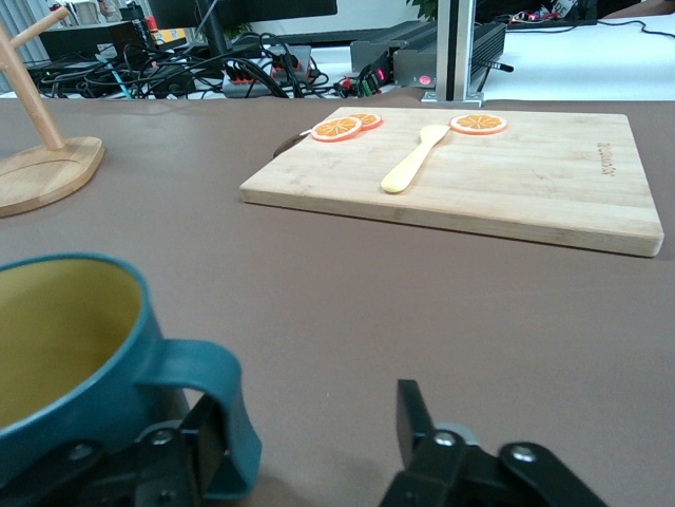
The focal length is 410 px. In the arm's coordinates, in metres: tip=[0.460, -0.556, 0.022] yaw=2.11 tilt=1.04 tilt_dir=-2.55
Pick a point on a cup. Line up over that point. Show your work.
Cup: pixel (55, 382)
Going straight down, the gripper lands at: (325, 455)
Offset right in the image ~ -0.109 m
Offset up in the image ~ 0.013 m
Image right, in the arm's axes = (cos(yaw), sin(yaw)) = (cos(2.11), sin(2.11)) = (-0.513, 0.858)
Image up, in the arm's axes = (-sin(yaw), cos(yaw)) = (-0.858, -0.513)
Move = offset right * image right + offset up * image up = -0.109 * (-0.513, 0.858) + 0.013 * (-0.858, -0.513) = (0.045, -0.100) m
Goal = tip + move = (0.460, -0.556) + (0.045, -0.100) = (0.505, -0.656) m
Distance to move = sqrt(0.045**2 + (-0.100)**2) = 0.110 m
Already lined up (within 0.02 m)? 0.110 >= 0.02, so no
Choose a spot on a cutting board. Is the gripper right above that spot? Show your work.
Cutting board: pixel (559, 179)
Going straight down, the gripper lands at: (325, 455)
Offset right in the image ~ 0.189 m
Offset up in the image ~ 0.205 m
Image right, in the arm's axes = (cos(yaw), sin(yaw)) = (cos(2.11), sin(2.11)) = (-0.513, 0.858)
Image up, in the arm's axes = (-sin(yaw), cos(yaw)) = (-0.858, -0.513)
Move = offset right * image right + offset up * image up = 0.189 * (-0.513, 0.858) + 0.205 * (-0.858, -0.513) = (-0.273, 0.057) m
Goal = tip + move = (0.460, -0.556) + (-0.273, 0.057) = (0.187, -0.499) m
Distance to move = sqrt((-0.273)**2 + 0.057**2) = 0.279 m
Lined up (within 0.02 m)? 0.279 >= 0.02, so no
